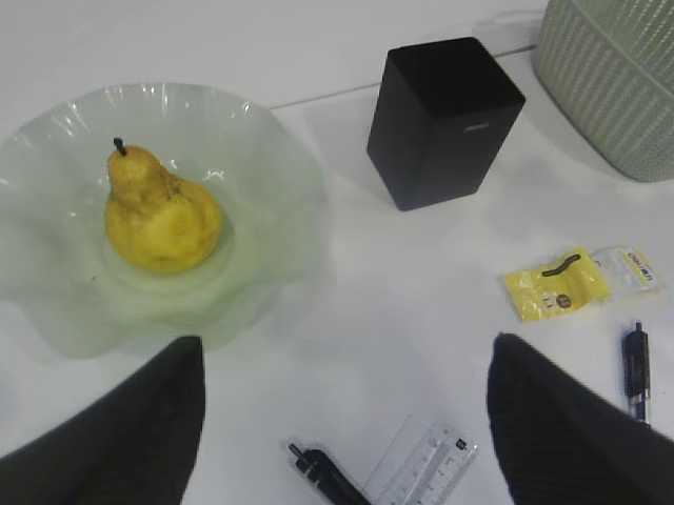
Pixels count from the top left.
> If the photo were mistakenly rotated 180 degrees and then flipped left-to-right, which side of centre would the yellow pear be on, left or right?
left
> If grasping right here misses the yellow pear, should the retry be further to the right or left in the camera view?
left
